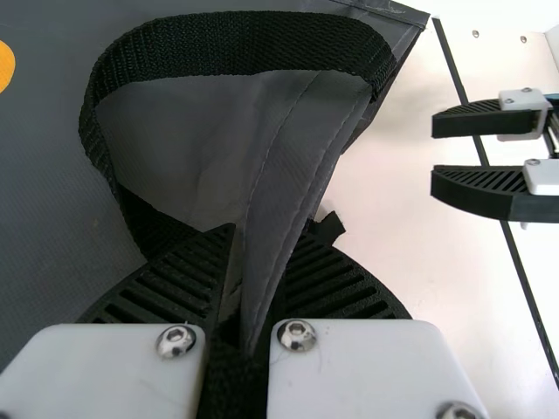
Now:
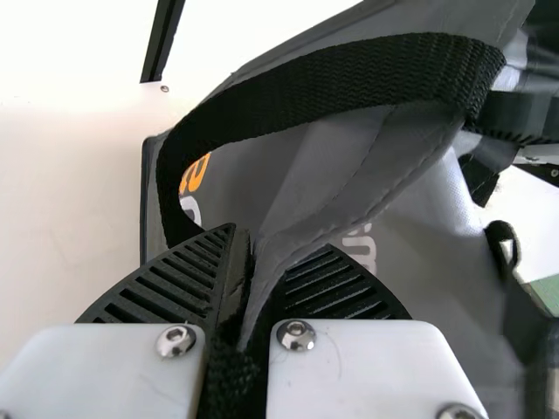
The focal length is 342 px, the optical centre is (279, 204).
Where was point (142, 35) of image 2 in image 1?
out of view
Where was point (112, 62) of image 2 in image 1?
out of view
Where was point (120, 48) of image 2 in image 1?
out of view
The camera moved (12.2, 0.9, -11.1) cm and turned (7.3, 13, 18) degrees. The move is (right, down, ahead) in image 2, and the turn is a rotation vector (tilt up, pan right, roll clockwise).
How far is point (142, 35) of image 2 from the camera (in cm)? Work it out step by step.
In image 1: out of view, so can't triangulate
Depth ~ 49.3 cm
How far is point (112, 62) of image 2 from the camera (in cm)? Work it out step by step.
In image 1: out of view, so can't triangulate
Depth ~ 50.2 cm
